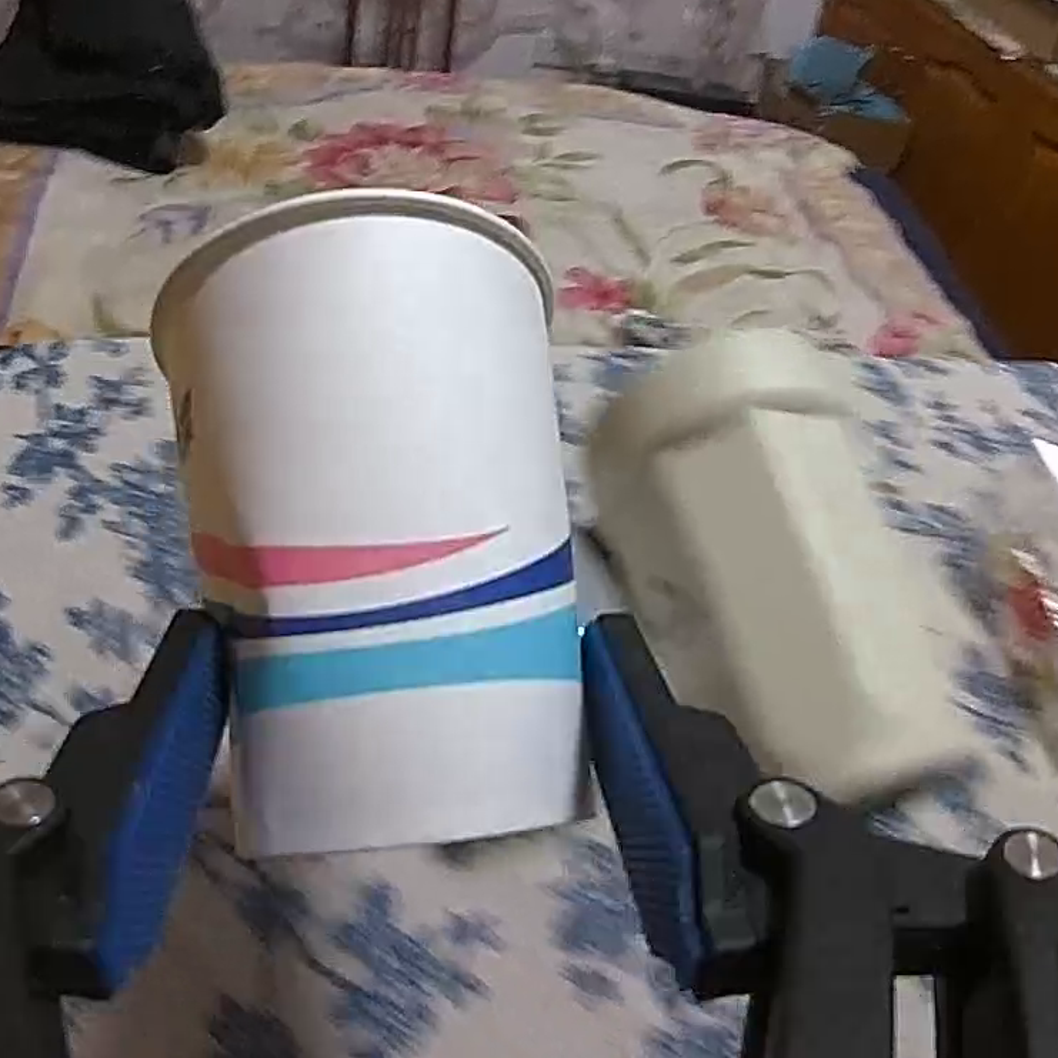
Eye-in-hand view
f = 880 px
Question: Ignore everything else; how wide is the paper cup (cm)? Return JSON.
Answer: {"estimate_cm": 4.9}

